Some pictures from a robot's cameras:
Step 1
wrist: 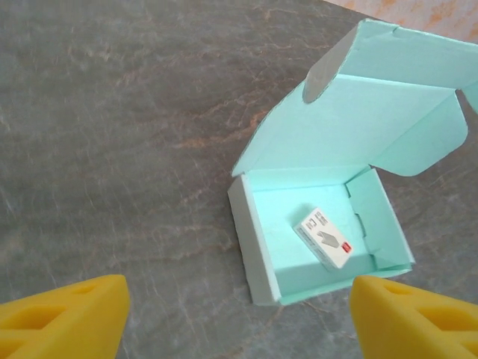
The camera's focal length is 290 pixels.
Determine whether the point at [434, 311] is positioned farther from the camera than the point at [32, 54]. No.
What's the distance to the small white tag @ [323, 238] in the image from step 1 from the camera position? Around 27.3 centimetres.
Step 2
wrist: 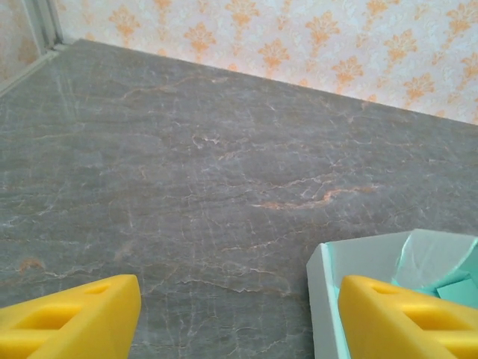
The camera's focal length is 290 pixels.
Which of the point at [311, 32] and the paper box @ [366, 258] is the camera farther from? The point at [311, 32].
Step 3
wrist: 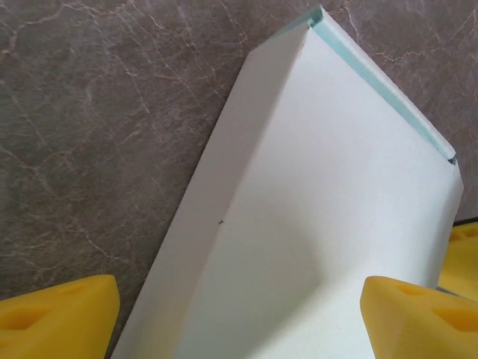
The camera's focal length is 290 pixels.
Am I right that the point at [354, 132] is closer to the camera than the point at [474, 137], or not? Yes.
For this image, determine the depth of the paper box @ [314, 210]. Around 9.7 centimetres.
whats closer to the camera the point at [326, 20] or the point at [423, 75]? The point at [326, 20].
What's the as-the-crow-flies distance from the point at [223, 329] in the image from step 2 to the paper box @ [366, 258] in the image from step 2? Around 12.9 centimetres.
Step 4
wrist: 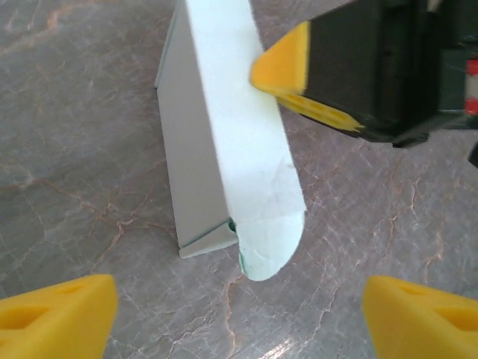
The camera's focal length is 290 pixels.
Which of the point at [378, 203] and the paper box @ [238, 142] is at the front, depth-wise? The paper box @ [238, 142].
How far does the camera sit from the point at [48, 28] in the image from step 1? Around 27.6 centimetres.
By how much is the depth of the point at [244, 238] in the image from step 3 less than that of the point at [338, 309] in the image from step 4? 18.0 centimetres.
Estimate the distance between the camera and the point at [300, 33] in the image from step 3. Around 9.5 centimetres.
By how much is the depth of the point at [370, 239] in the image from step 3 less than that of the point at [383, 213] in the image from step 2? 25.0 centimetres.
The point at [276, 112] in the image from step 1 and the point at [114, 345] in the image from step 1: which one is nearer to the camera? The point at [114, 345] in the image from step 1.
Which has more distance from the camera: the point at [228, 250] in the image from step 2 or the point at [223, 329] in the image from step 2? The point at [228, 250] in the image from step 2.
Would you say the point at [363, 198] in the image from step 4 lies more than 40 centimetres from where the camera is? No.
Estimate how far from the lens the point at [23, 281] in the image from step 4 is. Around 17.8 centimetres.
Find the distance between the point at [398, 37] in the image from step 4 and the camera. Around 13.8 centimetres.
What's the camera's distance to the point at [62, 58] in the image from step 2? Around 49.0 centimetres.
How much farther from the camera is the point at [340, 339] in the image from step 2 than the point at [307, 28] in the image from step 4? 5.5 centimetres.
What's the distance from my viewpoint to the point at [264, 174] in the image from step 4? Around 14.9 centimetres.
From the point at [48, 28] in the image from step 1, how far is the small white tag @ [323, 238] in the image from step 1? Around 32.6 centimetres.
